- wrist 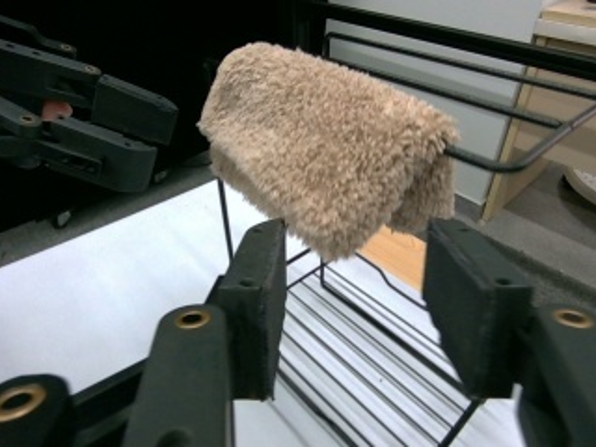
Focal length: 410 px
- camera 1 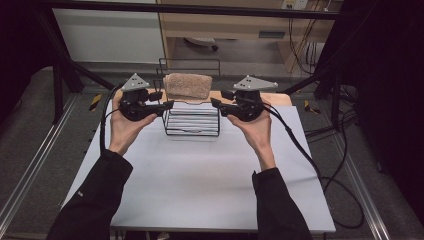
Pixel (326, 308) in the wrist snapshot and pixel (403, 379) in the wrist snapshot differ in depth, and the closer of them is pixel (403, 379) in the wrist snapshot.
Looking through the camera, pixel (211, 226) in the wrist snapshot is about 542 millimeters away.
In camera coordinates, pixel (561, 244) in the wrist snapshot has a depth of 1405 millimeters.
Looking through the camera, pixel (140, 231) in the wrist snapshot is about 535 millimeters away.
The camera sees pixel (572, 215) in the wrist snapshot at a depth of 1539 millimeters.
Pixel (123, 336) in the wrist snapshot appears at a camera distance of 405 millimeters.
